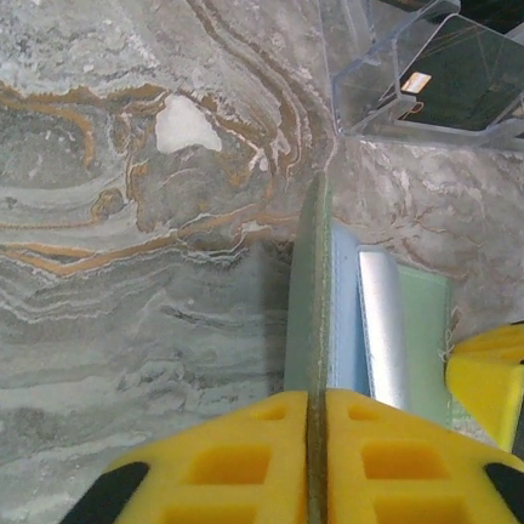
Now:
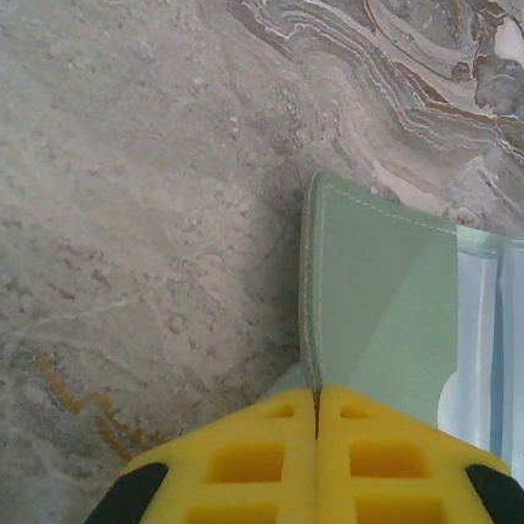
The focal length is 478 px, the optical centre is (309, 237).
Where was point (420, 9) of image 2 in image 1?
[18, 154]
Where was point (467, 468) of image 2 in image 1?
on the gripper
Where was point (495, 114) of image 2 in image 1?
[174, 228]
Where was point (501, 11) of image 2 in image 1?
[159, 92]
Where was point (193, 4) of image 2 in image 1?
out of view
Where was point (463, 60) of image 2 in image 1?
[109, 185]
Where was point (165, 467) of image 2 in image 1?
on the gripper
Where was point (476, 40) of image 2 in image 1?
[124, 150]
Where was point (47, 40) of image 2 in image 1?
out of view
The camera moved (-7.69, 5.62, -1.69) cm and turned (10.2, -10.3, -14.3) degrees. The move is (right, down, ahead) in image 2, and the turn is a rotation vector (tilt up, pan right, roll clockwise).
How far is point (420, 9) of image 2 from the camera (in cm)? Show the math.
Same point in image 1: (18, 154)
Lens distortion: small
Without the rotation = (18, 154) rotated by (-10.2, 10.3, 14.3) degrees = (146, 191)
Shift in x = 146 - 420 = -274 px
Pixels from centre = 146 - 309 = -163 px
Depth = (focal length * move right - pixels from centre * move ahead) / shift = (478 * (-7.69) - (-163) * (-1.69)) / (-274) = (-3675.82 - 275.47) / (-274) = -3951.29 / (-274) = 14.4 cm
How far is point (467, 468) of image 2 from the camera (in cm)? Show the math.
Same point in image 1: it moves with the camera, so can't triangulate
Estimated depth ~ 6.1 cm
